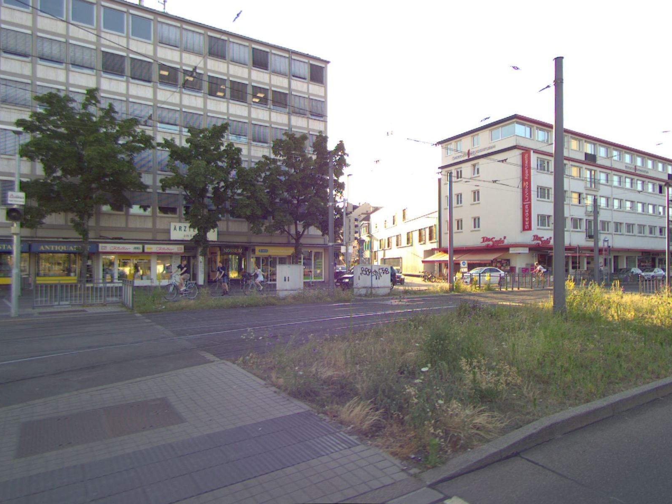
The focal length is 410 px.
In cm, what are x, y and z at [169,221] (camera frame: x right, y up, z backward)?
(-1185, 203, -2964)

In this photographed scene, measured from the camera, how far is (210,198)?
92.3ft

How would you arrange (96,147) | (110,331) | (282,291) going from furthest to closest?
(96,147) → (282,291) → (110,331)

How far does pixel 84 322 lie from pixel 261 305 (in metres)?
5.65

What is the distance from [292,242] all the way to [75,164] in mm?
15810

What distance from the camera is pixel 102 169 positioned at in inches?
906

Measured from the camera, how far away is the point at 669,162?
58.4 meters

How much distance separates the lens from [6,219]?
26514mm

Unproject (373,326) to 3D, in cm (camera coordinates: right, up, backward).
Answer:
(82, -158, -904)

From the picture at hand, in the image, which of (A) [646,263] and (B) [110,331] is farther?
(A) [646,263]

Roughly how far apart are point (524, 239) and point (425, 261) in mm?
15791

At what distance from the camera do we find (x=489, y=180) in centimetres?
4321

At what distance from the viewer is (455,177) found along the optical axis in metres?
47.7

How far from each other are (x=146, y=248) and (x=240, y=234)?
740 centimetres

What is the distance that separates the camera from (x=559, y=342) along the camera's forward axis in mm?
7065

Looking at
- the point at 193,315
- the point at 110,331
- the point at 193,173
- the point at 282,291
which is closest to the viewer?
the point at 110,331

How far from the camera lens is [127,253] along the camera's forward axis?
29908 mm

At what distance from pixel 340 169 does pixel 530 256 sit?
22.6 metres

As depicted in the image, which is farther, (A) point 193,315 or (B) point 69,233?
(B) point 69,233

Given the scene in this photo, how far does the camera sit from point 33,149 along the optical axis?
79.9 feet

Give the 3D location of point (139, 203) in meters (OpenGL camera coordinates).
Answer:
(-17.30, 4.12, -36.78)

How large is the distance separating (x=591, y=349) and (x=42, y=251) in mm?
31985

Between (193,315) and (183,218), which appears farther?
(183,218)
